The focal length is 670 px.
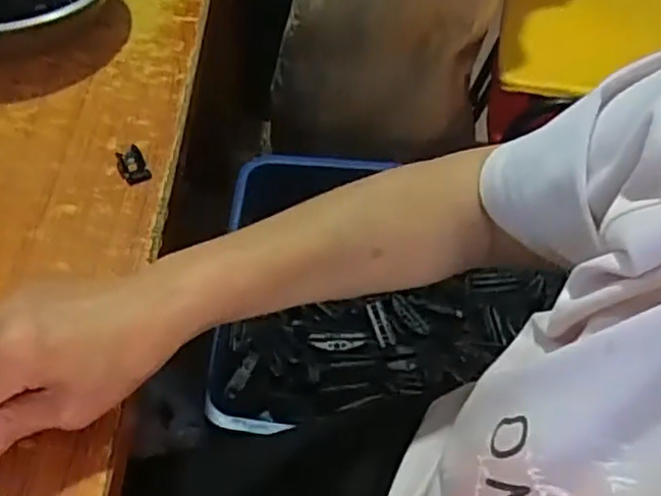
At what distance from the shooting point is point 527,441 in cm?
27.4

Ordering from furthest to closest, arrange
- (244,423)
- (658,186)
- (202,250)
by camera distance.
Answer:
(244,423), (202,250), (658,186)

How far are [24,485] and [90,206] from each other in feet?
0.66

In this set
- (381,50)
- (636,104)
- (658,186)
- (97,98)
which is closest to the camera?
(658,186)

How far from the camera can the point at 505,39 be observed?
3.880 feet

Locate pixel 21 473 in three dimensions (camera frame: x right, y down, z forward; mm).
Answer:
(-164, 120, 343)

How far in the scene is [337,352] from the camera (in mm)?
802

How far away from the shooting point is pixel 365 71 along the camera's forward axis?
102.5 centimetres

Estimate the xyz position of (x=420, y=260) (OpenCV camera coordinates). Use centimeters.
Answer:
(5.2, 0.7, 40.9)

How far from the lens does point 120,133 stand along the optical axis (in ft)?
1.69

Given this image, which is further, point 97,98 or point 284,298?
point 97,98

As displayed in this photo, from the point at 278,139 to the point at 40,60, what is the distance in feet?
2.24

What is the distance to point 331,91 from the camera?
1.07 metres

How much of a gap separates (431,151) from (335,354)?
599mm

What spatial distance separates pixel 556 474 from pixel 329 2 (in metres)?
0.76

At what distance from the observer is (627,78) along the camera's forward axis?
0.33 m

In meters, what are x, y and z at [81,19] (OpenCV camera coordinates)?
(-0.213, -0.196, 0.550)

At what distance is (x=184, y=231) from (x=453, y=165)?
622mm

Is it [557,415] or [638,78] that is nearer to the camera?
[557,415]

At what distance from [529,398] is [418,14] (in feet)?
2.47

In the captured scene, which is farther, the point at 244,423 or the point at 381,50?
the point at 381,50

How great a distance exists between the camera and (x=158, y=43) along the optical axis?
0.59 metres

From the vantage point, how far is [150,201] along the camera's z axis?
18.61 inches
